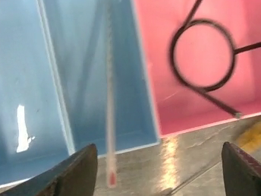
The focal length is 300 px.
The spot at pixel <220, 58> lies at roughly 341 mm from the camera.
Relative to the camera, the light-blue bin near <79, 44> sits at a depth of 313 mm.
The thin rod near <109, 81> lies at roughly 317 mm from the camera.
